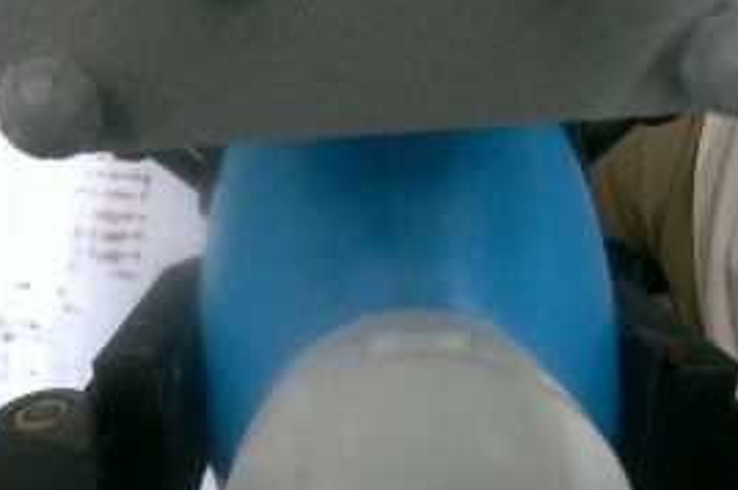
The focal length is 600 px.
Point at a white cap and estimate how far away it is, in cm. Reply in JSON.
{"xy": [428, 474], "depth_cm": 5.3}
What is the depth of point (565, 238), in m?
0.08
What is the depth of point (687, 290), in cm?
45.3
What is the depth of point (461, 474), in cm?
5.3
